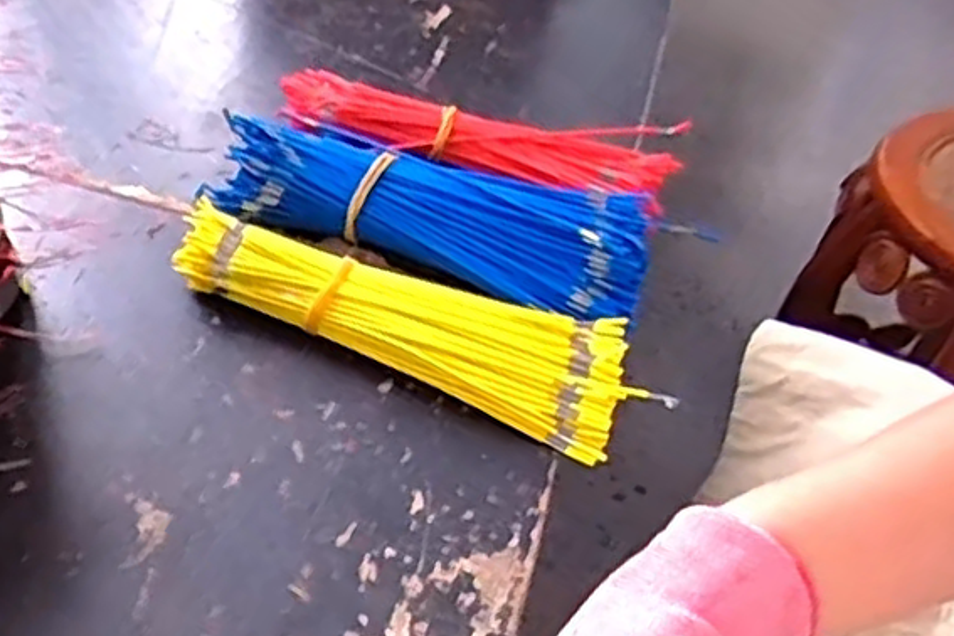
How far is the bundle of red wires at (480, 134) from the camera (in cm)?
62.7
